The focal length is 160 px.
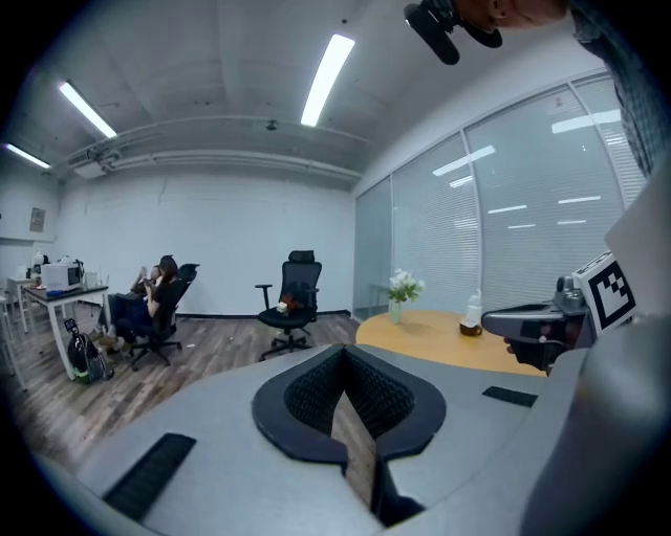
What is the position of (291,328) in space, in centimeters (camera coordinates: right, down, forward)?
(-43.4, 55.2, 135.3)

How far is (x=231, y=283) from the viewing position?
2.38 m

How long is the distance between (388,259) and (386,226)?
0.45 metres

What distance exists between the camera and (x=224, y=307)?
7.677 feet

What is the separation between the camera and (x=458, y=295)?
116.0cm

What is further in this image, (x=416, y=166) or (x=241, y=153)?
(x=241, y=153)

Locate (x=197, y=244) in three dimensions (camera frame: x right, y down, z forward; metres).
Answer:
(-2.378, -0.387, 2.118)

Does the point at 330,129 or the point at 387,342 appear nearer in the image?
the point at 387,342

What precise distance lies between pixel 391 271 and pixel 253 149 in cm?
308.8

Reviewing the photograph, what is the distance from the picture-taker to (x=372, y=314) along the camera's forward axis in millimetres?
2358

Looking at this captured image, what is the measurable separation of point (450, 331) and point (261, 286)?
62.47 inches

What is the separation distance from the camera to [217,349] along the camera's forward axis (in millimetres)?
1442

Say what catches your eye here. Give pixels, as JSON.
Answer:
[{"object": "person", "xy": [157, 297]}, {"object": "glass wall", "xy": [504, 242]}]

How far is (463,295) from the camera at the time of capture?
3.649ft

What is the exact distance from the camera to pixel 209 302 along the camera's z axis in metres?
2.23

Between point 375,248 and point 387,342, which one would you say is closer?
point 387,342

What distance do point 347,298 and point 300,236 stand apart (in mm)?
1525

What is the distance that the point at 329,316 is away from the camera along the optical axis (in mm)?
2965
